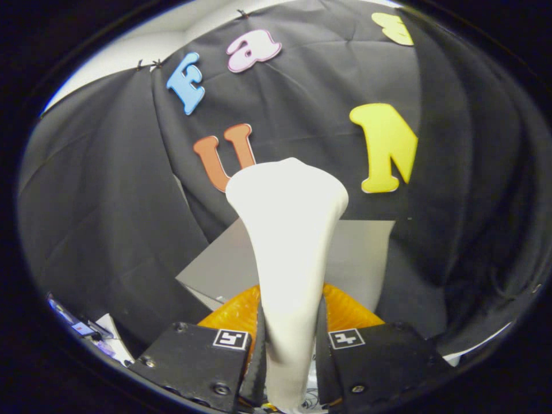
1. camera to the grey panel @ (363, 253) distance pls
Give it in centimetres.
29.2
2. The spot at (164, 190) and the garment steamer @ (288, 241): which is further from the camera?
spot at (164, 190)
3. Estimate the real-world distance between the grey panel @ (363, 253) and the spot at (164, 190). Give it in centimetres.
79.2
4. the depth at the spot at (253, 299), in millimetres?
110
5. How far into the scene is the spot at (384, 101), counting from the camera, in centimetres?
37.4
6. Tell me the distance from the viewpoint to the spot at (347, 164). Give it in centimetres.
52.9
